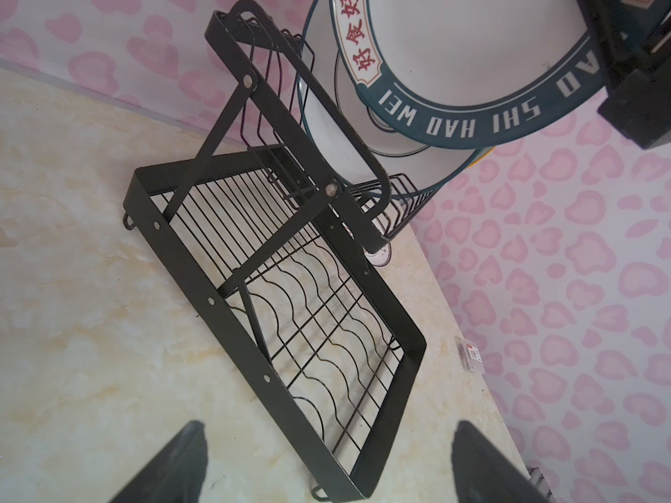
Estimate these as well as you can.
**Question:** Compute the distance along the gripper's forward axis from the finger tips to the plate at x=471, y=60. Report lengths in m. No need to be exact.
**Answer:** About 0.20 m.

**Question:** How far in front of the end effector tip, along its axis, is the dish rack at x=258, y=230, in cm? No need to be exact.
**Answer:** Close to 40 cm.

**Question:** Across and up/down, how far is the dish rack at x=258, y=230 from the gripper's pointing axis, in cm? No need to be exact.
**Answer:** Go 10 cm left and 10 cm down.

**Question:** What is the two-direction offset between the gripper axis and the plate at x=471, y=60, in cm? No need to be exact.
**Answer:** Move the gripper 11 cm right and 11 cm up.

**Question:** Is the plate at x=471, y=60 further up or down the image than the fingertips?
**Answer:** The plate at x=471, y=60 is further up in the image.

